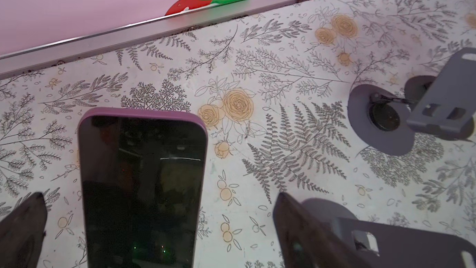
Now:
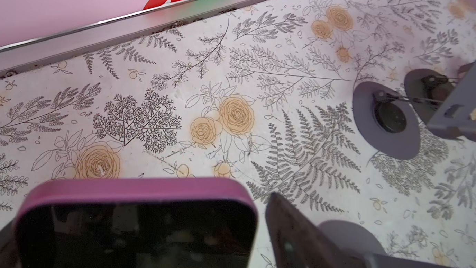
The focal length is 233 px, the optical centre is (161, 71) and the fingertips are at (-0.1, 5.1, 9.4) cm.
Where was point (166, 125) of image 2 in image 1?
[177, 108]
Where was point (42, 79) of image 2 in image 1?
[84, 67]
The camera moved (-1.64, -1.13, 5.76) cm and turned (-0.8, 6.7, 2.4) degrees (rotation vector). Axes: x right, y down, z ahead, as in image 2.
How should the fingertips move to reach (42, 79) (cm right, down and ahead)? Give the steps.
Match in image 1: (84, 67)
Lens distortion: small, but non-square pixels can throw off triangulation
Depth ≈ 23.3 cm
Right of the camera = (x - centre x) * depth / focal length = (42 - 161) * 23.3 / 233 = -11.9 cm
Down from the camera = (y - centre y) * depth / focal length = (79 - 71) * 23.3 / 233 = 0.8 cm
From the fingertips = (right, down, depth) - fingertips = (-11.9, 0.8, 23.3) - (-0.1, 5.1, 9.4) = (-11.8, -4.3, 13.9) cm
Between the fingers? no
